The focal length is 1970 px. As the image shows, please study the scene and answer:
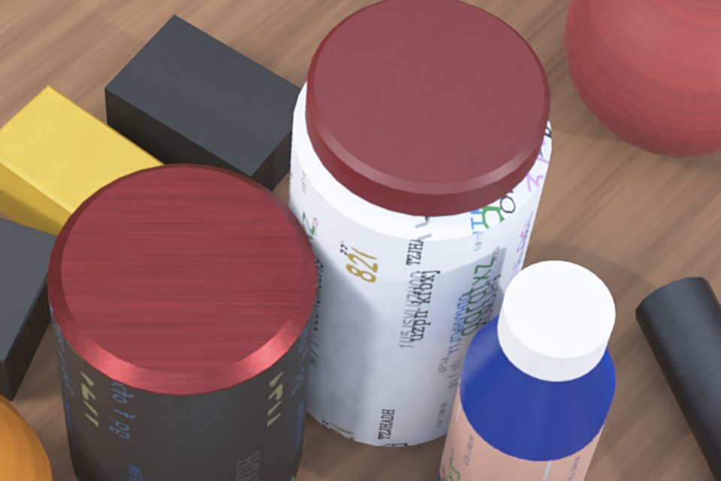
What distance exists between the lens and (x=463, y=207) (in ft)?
1.70

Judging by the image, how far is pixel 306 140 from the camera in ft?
1.76

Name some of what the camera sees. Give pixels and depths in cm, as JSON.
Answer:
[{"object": "jar", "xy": [413, 204], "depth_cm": 51.5}, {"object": "can", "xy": [183, 328], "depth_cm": 52.8}]

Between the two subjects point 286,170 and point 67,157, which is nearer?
point 67,157

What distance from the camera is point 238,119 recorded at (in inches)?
26.34

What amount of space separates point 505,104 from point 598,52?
0.469ft

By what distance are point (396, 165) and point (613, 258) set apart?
0.19 m

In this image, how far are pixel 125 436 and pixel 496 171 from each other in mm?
130

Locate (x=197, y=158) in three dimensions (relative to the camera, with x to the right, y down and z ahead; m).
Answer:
(-0.055, -0.028, 0.669)

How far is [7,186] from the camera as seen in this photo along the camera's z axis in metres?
0.65

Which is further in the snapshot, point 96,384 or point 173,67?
point 173,67

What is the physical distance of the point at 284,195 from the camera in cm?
68.4

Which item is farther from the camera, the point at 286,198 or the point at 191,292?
the point at 286,198

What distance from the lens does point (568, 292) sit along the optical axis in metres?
0.53

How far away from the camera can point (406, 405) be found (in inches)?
23.83

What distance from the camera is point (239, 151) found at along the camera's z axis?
662mm

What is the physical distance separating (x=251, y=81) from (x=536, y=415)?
192mm

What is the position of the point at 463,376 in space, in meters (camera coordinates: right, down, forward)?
(0.029, 0.038, 0.557)
